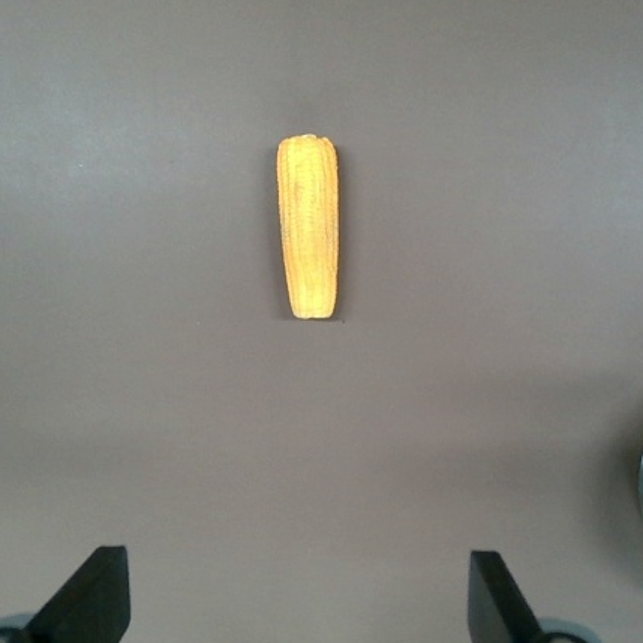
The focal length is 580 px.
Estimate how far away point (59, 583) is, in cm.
60.1
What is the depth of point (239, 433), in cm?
56.7
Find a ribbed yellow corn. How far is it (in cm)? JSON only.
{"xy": [306, 167], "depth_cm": 47.6}
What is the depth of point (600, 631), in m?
0.613
